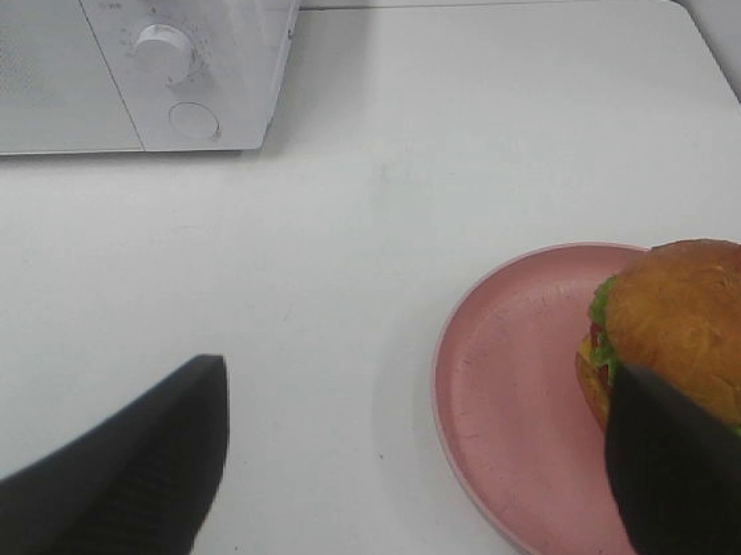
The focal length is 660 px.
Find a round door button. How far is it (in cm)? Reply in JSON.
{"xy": [190, 118], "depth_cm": 50.2}
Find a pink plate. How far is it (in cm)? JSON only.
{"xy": [521, 436], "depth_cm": 36.6}
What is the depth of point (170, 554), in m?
0.092
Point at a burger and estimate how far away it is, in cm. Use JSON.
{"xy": [704, 311], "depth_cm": 30.6}
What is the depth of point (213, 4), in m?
0.436
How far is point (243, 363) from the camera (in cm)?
41.0
